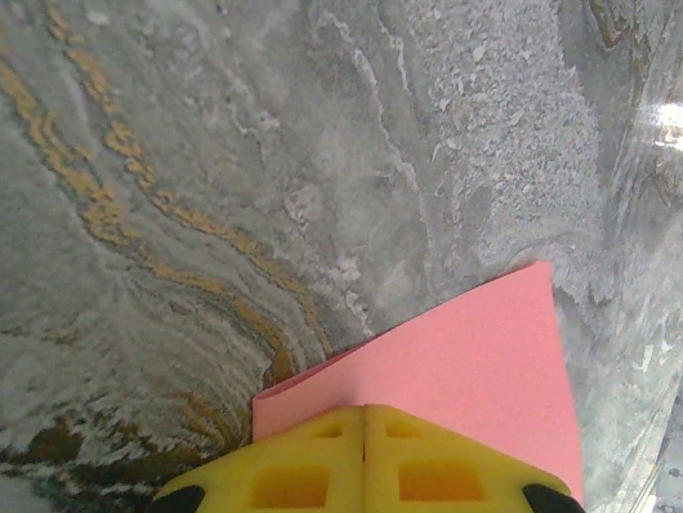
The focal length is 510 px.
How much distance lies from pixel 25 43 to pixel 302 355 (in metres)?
0.054

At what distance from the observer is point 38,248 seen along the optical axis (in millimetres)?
49

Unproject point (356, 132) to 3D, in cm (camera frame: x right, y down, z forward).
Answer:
(0.2, -1.9, 7.6)

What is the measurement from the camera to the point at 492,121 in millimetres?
103

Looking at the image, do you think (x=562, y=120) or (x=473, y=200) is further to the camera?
(x=562, y=120)

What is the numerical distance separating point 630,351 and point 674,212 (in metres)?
0.080

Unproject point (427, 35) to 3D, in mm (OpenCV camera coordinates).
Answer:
(14, -36, 81)

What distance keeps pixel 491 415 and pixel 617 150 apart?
0.100 meters

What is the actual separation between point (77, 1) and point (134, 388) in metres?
0.041

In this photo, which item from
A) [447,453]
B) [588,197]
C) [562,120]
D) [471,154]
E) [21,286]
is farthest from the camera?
[588,197]

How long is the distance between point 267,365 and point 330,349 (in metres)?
0.013

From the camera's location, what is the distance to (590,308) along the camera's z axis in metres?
0.195

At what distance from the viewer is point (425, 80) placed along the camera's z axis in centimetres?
8.4

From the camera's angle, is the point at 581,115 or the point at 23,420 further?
the point at 581,115

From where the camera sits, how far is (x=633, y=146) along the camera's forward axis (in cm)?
18.0

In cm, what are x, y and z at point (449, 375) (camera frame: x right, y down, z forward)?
(2.5, 2.8, 11.8)

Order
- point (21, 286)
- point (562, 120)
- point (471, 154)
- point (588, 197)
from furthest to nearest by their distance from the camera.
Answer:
point (588, 197) → point (562, 120) → point (471, 154) → point (21, 286)

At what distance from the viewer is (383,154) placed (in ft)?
0.267

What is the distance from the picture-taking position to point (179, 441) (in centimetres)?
6.7

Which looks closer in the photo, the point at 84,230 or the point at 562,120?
the point at 84,230

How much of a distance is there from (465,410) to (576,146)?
0.261 feet

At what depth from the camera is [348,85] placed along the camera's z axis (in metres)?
0.072

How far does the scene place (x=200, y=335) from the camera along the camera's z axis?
0.213 feet
